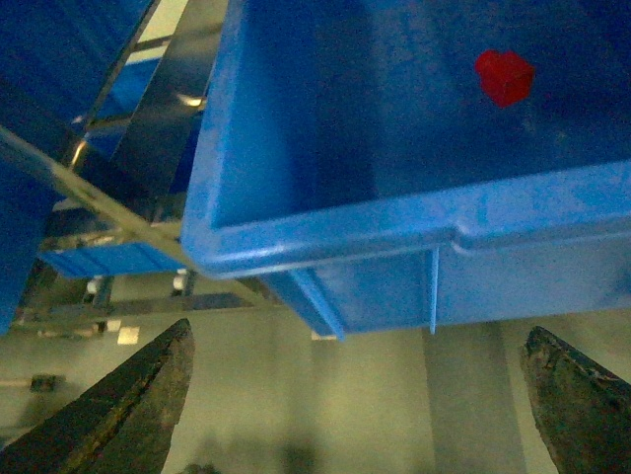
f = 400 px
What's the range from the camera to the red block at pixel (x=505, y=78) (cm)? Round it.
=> 38cm
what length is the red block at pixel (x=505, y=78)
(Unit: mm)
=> 62mm
